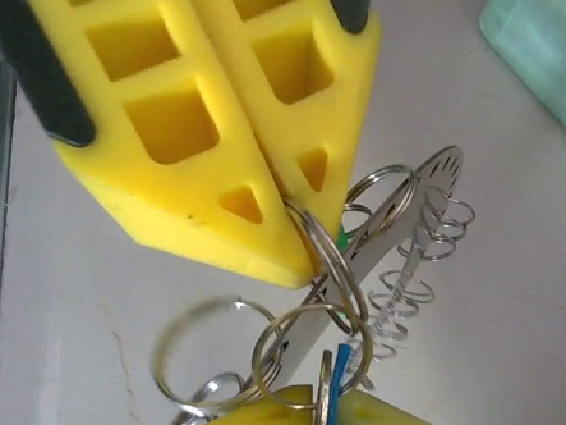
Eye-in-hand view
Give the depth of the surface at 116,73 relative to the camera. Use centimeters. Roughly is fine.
8
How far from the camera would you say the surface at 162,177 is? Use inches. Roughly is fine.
3
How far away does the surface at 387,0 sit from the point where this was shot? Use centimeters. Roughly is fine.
47
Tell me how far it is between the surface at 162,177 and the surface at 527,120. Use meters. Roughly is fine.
0.39
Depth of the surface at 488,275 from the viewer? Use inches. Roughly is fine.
13
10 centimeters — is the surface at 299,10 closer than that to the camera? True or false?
True.
